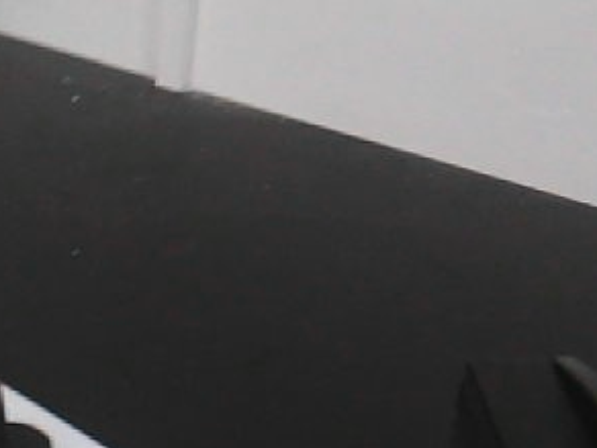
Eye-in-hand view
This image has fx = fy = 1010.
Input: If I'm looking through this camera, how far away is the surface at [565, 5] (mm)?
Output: Around 668mm.
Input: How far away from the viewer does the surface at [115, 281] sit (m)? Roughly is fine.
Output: It's 0.54m away.
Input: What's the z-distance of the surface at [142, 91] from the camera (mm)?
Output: Around 800mm.
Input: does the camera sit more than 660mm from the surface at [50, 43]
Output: Yes.
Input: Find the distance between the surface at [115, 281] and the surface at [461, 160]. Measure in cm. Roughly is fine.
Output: It comes to 31cm.
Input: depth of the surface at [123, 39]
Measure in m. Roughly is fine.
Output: Estimated at 0.83m.
